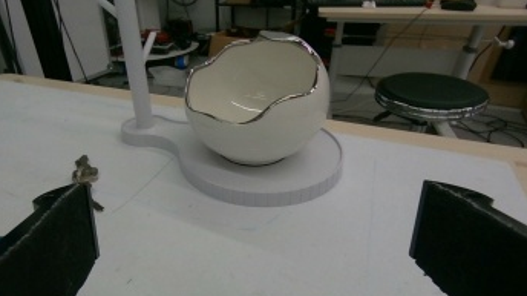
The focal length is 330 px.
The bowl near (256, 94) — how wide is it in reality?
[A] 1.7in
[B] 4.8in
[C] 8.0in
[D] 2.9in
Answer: [B]
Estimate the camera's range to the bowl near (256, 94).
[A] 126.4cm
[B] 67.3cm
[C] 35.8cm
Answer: [C]
